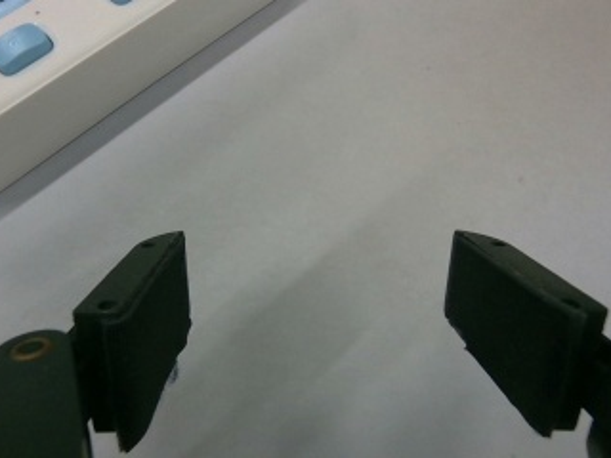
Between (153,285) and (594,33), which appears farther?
(594,33)

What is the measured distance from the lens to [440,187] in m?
0.15

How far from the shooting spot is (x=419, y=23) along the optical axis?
178mm

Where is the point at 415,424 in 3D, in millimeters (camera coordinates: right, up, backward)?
(32, -58, -123)

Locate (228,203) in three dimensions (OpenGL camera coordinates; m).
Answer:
(-0.027, 0.009, -0.144)

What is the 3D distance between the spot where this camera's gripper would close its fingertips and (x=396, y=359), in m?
0.04

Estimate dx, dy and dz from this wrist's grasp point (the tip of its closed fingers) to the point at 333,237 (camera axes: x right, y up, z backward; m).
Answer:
(0.005, 0.005, -0.028)

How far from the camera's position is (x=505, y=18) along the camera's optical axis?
18.2 cm

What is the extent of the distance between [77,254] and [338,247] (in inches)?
3.43

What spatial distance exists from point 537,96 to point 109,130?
16.7cm

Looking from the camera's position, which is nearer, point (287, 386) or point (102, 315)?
point (102, 315)

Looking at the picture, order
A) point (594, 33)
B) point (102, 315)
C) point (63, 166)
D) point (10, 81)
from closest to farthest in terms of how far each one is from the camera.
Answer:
1. point (102, 315)
2. point (10, 81)
3. point (63, 166)
4. point (594, 33)

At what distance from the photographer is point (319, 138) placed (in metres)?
0.15

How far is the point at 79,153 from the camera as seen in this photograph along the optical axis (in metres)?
0.15

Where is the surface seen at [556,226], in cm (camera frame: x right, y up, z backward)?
(8.8, 0.1, -14.9)

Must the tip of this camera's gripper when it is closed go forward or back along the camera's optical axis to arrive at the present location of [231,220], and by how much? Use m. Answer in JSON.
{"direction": "forward", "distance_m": 0.028}

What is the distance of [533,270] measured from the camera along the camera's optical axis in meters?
0.08

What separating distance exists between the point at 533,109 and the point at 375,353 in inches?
4.53

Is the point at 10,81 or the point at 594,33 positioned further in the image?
the point at 594,33

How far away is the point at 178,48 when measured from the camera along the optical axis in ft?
0.50

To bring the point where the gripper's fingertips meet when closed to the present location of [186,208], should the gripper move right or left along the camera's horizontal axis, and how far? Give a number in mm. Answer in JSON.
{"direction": "left", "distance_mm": 46}

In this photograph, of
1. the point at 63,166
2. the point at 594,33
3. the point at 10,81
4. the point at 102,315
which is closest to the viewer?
the point at 102,315

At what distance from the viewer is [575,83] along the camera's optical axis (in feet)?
0.56

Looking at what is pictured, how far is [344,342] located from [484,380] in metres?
0.04

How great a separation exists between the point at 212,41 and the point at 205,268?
93 mm

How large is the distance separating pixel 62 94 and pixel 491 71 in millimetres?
160

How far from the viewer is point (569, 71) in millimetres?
173
